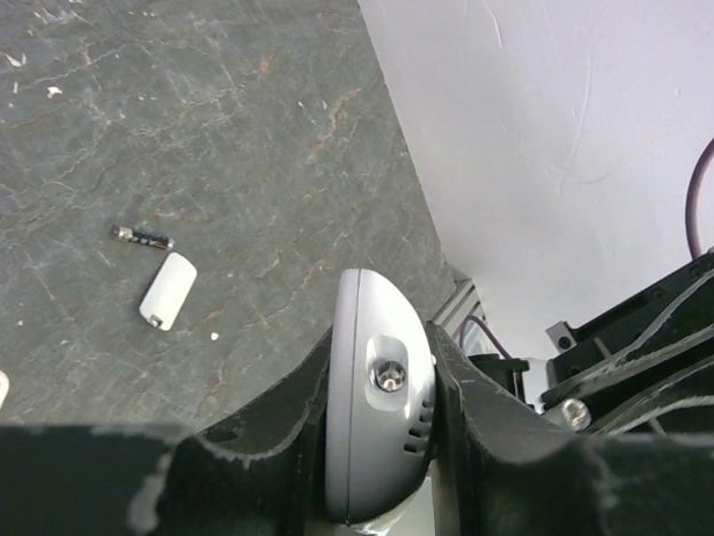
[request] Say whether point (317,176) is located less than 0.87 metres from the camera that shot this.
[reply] Yep
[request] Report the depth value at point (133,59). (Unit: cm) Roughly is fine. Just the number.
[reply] 40
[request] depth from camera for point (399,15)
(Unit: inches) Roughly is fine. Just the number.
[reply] 30
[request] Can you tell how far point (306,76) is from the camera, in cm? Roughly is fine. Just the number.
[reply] 58
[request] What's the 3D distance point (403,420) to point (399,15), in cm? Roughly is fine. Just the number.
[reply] 80
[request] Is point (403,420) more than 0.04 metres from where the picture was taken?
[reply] Yep
